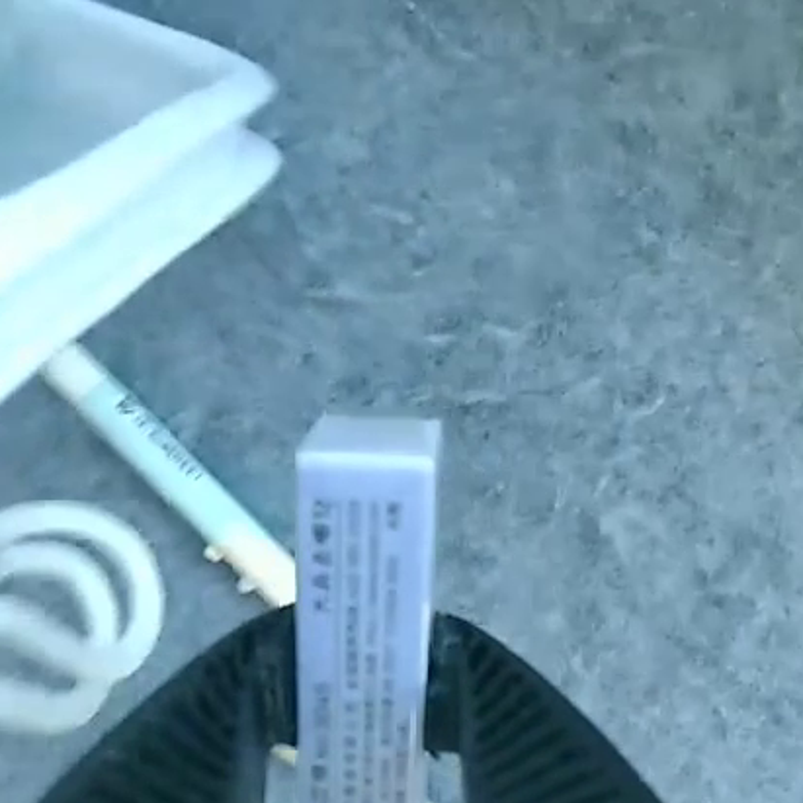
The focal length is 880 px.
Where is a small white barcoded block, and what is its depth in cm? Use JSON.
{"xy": [364, 467], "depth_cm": 10.2}
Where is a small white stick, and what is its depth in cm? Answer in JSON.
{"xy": [239, 542], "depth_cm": 22.4}
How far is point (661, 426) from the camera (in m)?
0.227
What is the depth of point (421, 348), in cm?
22.3
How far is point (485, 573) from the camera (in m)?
0.234
